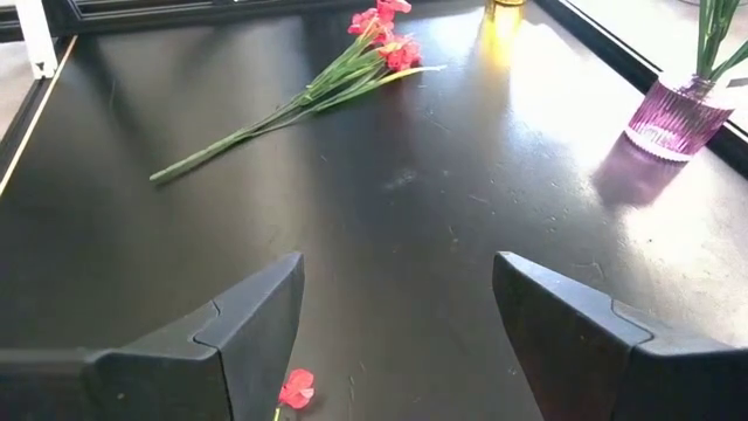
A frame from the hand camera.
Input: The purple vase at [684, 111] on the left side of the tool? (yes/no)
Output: no
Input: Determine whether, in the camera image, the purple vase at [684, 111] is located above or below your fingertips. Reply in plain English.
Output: The purple vase at [684, 111] appears above the fingertips in the camera image.
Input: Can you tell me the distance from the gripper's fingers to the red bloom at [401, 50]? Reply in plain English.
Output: 16.8 in in a straight line.
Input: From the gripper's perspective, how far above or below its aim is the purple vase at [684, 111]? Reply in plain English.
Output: Offset is 0.7 in up.
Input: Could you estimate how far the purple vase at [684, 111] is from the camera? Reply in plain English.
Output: Around 13.7 in.
